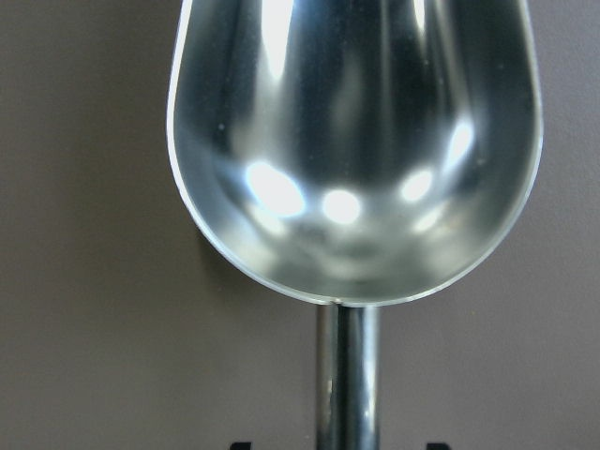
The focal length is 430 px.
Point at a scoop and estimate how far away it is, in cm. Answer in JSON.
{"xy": [354, 141], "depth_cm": 15.0}
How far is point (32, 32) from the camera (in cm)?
15.0
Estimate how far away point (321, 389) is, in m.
0.119
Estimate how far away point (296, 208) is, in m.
0.143
